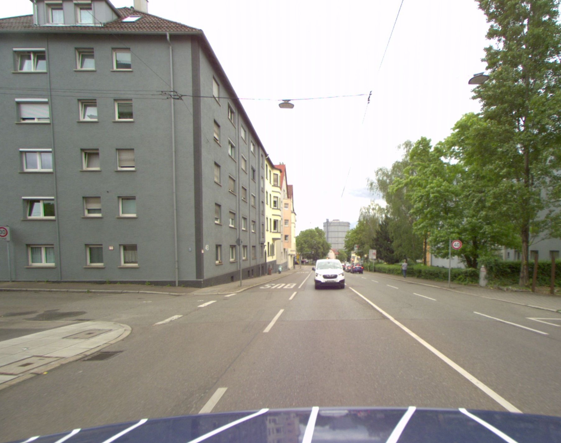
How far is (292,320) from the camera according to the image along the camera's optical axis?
317 inches

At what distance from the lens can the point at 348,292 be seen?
48.3 feet

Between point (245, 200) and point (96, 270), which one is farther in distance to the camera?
point (245, 200)

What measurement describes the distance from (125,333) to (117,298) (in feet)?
24.1

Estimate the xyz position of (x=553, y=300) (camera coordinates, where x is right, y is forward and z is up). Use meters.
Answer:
(13.36, 12.01, -3.75)

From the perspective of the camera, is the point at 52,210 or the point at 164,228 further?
the point at 52,210

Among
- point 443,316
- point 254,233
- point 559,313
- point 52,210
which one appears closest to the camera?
point 443,316

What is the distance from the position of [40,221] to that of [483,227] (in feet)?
92.9

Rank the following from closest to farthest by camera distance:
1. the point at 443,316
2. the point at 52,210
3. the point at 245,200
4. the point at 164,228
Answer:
the point at 443,316
the point at 164,228
the point at 52,210
the point at 245,200

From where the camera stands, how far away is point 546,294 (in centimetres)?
1352

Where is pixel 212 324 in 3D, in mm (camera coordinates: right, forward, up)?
(-1901, 8154, -2944)

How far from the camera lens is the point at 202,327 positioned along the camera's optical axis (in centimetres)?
780

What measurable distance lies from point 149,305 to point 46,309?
3378 mm

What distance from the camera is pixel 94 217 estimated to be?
58.3 feet

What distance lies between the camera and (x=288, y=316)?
879 centimetres

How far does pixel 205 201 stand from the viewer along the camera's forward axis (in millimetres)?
17588

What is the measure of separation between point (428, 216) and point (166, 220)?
64.2 ft

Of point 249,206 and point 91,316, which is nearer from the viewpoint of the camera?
point 91,316

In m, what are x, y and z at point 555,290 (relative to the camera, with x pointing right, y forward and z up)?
(14.55, 13.06, -3.53)

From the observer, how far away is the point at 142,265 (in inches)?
667

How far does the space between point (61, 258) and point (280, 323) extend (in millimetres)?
15604

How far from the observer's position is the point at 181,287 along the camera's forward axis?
54.0 feet

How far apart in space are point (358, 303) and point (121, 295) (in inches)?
454
